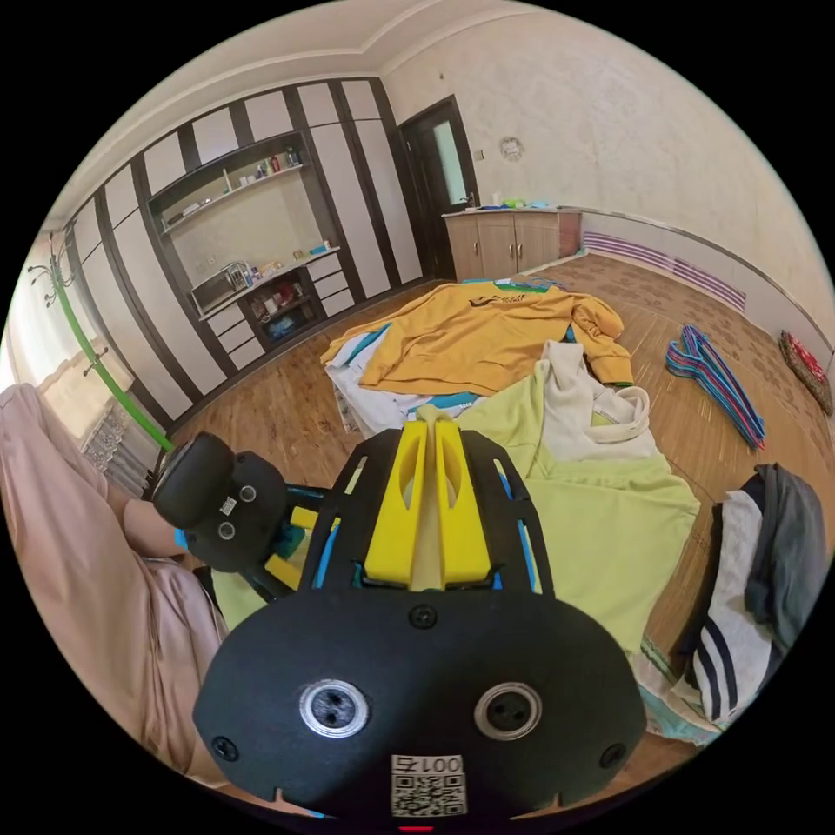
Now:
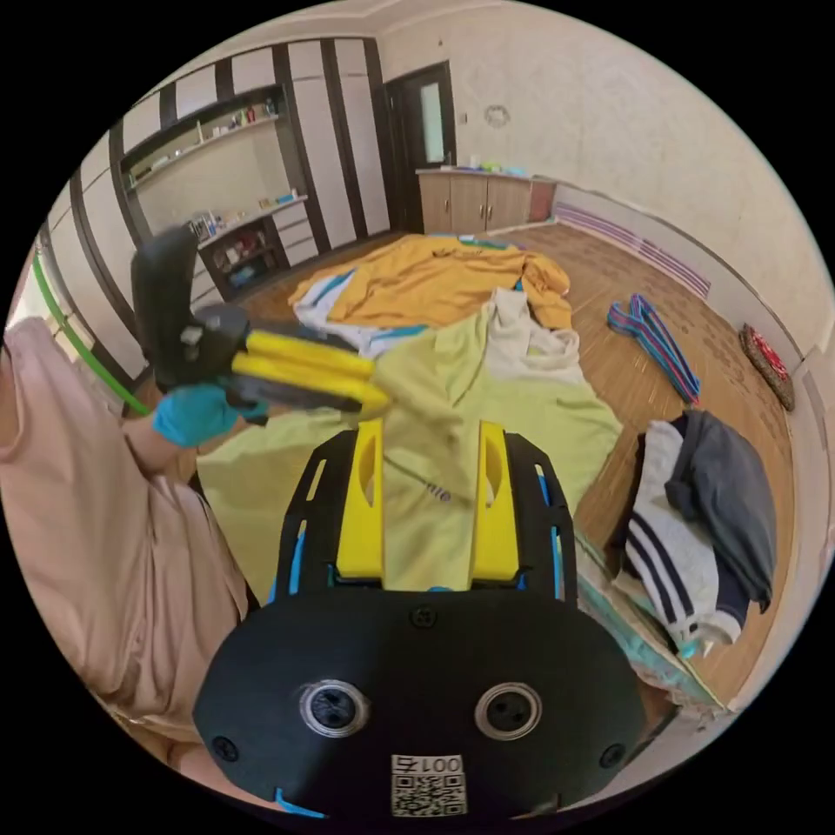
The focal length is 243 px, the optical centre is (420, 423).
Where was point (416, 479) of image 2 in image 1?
hidden
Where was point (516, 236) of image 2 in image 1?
[551, 273]
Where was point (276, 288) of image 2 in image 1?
[315, 339]
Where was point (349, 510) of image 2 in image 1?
moved
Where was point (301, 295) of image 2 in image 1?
[333, 354]
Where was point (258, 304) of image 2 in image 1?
[298, 355]
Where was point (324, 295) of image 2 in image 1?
[356, 355]
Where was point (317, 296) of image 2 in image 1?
[349, 356]
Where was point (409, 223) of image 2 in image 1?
[441, 270]
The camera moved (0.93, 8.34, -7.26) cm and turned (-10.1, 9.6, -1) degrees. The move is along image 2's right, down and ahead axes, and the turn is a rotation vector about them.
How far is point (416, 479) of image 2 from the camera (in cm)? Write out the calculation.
Match in image 1: hidden, so can't triangulate
Depth by eye ≈ 35.3 cm
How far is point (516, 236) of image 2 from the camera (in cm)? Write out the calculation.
Match in image 1: (551, 273)
Lens distortion: too large to triangulate
Depth by eye ≈ 111.5 cm
